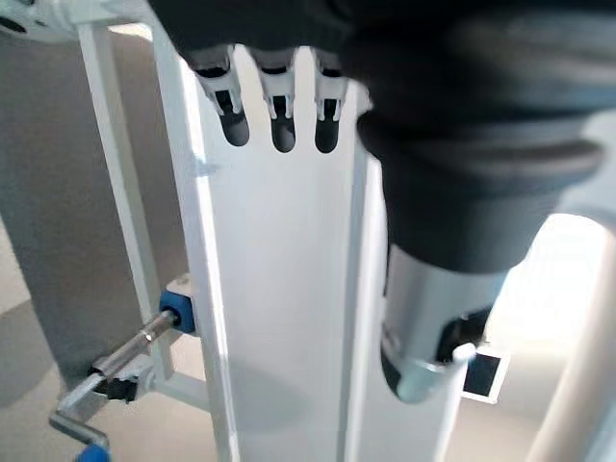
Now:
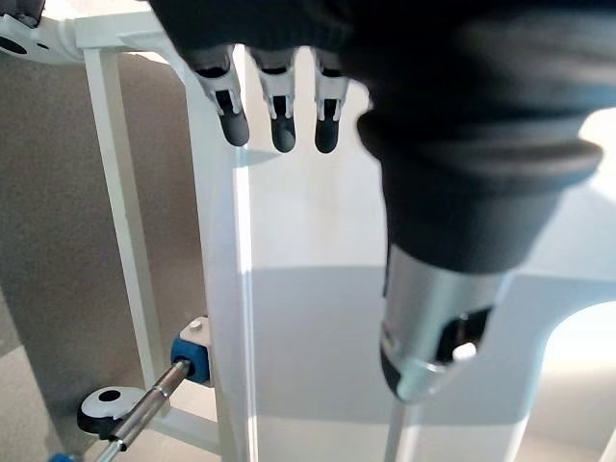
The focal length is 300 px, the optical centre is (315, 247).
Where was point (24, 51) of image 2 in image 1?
[23, 29]
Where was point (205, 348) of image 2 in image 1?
[189, 299]
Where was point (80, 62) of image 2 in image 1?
[75, 38]
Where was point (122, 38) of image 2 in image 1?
[105, 7]
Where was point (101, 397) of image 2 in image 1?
hidden
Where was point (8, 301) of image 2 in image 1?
[20, 266]
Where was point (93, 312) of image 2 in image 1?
[101, 282]
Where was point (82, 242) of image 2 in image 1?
[88, 214]
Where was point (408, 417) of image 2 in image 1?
[359, 344]
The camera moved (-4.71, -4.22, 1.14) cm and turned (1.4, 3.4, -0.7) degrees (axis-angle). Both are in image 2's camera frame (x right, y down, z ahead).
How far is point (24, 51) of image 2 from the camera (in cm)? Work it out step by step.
Match in image 1: (23, 29)
Lens distortion: too large to triangulate
Estimated depth: about 35.0 cm
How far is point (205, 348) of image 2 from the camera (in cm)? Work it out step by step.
Match in image 1: (189, 299)
Lens distortion: small
Without the rotation = (189, 299) rotated by (-1.4, -3.4, 0.7) degrees = (166, 306)
Parallax in y = 306 - 348 = -42 px
Pixels from centre = 306 - 247 = 59 px
Depth = (focal length * move down - pixels from centre * move ahead) / parallax = (300 * (-4.22) - 59 * 1.14) / (-42) = (-1266 - 67.26) / (-42) = -1333.26 / (-42) = 31.7 cm
